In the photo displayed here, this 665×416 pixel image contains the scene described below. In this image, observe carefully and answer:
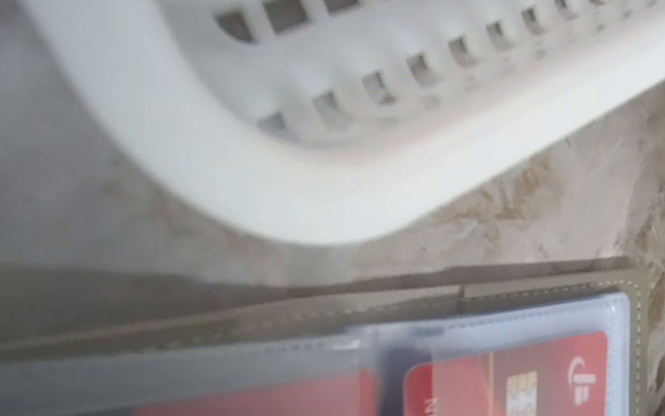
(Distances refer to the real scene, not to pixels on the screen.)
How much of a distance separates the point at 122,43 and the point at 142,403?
0.05 m

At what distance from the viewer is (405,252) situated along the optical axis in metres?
0.10

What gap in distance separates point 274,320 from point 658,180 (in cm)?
10.2

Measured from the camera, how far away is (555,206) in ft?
0.38

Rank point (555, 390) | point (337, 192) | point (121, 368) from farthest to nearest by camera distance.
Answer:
point (555, 390) → point (121, 368) → point (337, 192)

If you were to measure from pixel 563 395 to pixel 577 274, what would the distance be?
0.03 meters

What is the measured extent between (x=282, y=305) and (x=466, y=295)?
3.7cm

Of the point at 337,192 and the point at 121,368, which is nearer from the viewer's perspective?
the point at 337,192

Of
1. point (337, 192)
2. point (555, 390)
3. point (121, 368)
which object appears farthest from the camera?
point (555, 390)

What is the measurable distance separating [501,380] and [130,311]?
0.07m

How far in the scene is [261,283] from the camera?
0.09 metres

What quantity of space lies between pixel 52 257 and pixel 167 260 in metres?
0.01

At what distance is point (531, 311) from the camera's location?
0.357 feet

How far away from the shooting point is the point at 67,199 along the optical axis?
0.280ft

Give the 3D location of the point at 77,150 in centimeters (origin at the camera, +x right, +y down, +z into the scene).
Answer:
(-3.1, -0.6, 8.6)

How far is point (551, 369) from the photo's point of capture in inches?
4.31

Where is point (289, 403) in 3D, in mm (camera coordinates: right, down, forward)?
(-7, 30, 92)

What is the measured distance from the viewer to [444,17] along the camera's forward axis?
10.5cm

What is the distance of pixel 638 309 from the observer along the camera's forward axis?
126mm

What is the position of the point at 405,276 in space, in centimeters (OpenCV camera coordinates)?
(1.4, 1.2, 10.3)

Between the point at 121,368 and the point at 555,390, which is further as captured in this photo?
the point at 555,390

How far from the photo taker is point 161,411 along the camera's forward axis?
0.284 feet

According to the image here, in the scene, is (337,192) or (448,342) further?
(448,342)
